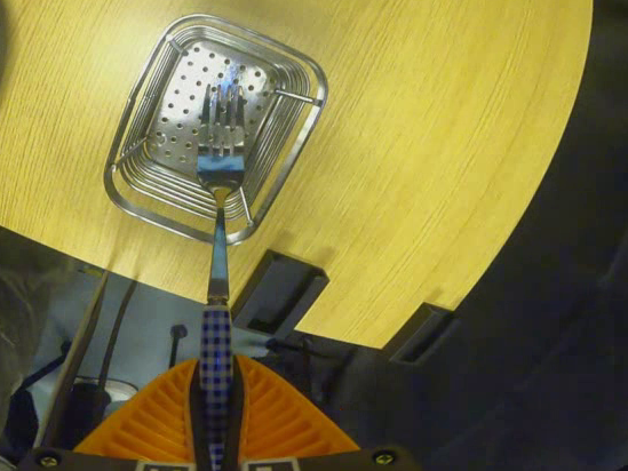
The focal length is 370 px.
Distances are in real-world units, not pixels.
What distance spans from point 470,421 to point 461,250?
0.737 feet

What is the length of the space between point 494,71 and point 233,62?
227mm

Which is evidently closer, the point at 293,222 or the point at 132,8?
the point at 132,8

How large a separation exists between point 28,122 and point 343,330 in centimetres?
35.0

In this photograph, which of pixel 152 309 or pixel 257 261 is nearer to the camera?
pixel 257 261

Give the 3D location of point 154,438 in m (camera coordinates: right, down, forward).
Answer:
(-0.039, 0.065, 0.082)

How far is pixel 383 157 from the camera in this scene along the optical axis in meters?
0.288

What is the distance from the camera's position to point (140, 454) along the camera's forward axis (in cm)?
7.3

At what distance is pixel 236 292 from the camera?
0.316m

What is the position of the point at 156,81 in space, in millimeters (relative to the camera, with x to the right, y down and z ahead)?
(-94, -111, 200)

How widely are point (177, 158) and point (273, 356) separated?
3.519 ft

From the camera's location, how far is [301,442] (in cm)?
8.8

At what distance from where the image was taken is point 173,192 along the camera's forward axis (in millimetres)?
232

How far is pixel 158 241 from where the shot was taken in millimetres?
273

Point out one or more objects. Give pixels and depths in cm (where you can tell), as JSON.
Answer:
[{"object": "table", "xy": [372, 50], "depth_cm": 24.5}, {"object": "fork", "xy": [220, 166]}]

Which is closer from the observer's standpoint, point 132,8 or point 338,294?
point 132,8

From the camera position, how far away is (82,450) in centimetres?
6.7

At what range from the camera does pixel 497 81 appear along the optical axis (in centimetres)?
27.9
